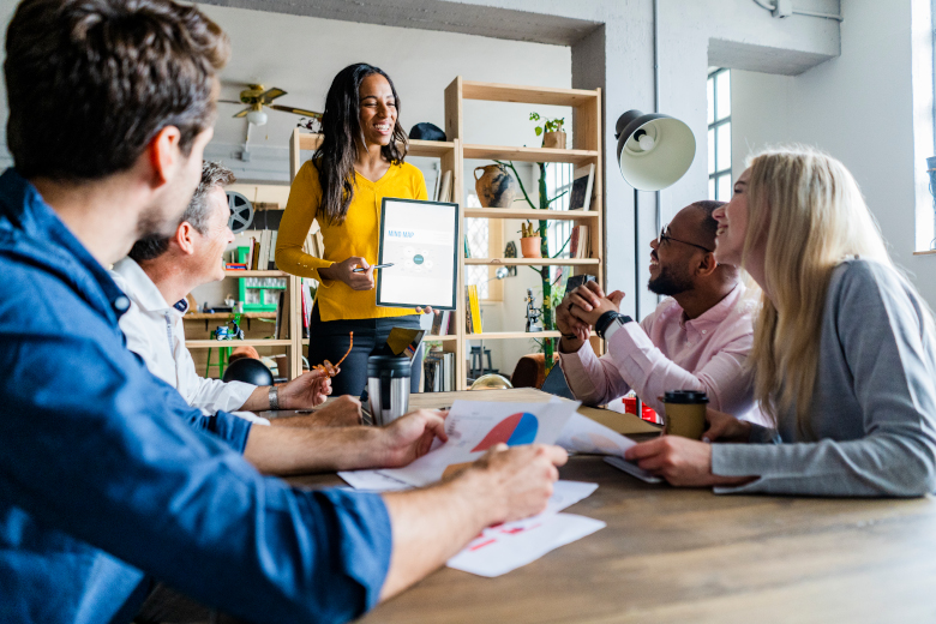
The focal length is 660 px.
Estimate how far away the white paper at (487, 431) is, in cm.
99.5
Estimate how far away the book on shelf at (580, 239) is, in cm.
403.1
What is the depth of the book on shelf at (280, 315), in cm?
440.6
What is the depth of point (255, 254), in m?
4.42
